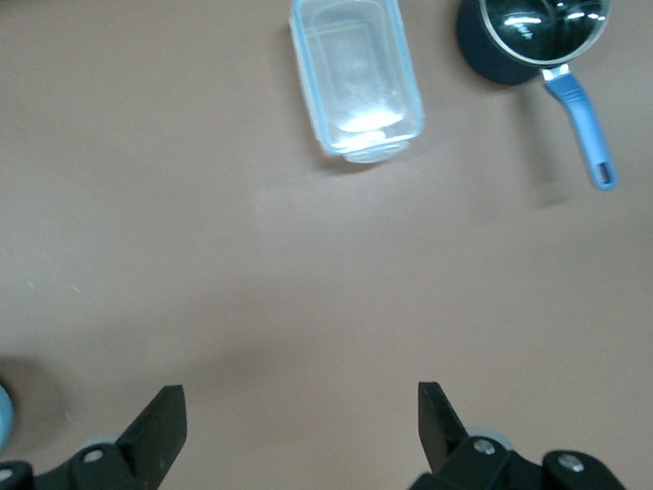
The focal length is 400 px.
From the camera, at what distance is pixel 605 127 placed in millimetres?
593

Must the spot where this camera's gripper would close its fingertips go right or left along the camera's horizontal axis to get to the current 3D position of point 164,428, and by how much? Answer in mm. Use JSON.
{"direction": "left", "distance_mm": 44}

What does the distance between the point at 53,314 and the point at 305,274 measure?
1.149 feet

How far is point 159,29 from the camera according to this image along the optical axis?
0.531 m

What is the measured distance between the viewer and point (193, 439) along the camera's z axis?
21.90 inches

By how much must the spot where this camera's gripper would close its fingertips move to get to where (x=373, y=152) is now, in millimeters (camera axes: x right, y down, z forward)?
(69, -181, 346)

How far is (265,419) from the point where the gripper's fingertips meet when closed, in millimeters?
452

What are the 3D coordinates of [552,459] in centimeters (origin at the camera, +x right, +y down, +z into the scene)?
(5.6, 5.3, 9.8)

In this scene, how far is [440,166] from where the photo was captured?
57.5 centimetres

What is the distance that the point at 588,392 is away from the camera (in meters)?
0.610

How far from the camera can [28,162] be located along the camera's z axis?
1.720 ft

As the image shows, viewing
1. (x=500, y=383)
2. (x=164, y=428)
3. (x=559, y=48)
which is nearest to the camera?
(x=164, y=428)

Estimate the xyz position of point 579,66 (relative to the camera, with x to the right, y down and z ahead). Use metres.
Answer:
(0.373, -0.269, 0.584)

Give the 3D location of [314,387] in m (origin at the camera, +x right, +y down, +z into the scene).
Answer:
(-0.021, 0.204, 0.571)

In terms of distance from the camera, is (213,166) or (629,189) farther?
(629,189)

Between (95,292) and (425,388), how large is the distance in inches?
20.84

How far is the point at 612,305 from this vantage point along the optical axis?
0.608 meters

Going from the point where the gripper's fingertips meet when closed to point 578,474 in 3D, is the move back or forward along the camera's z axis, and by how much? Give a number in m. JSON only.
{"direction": "back", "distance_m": 0.073}

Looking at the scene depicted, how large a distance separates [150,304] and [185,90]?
299 millimetres

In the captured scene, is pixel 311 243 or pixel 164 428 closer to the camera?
pixel 164 428

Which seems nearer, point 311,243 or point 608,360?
point 311,243

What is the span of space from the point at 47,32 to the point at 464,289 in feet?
2.213

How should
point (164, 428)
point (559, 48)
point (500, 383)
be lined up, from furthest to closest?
point (500, 383) → point (559, 48) → point (164, 428)

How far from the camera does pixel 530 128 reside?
584mm

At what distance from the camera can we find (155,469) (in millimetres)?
124

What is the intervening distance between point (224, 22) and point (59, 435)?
24.16 inches

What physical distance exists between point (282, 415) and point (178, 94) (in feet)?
1.557
